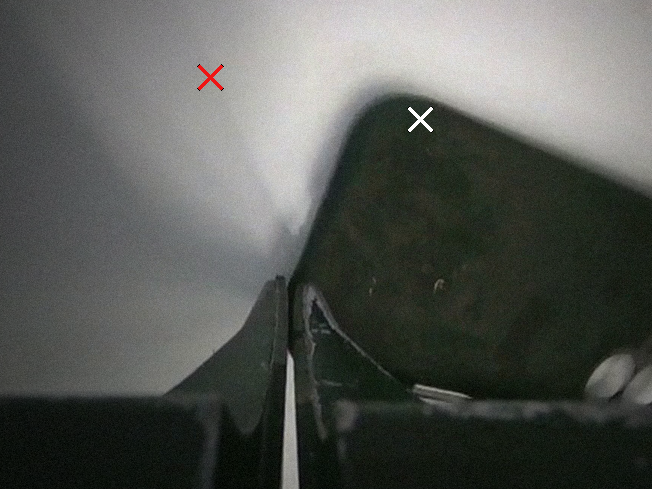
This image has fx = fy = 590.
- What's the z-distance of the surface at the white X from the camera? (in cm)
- 14.5 centimetres
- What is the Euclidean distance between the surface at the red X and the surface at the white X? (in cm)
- 5.2 centimetres
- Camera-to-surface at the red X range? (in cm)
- 12.8 centimetres
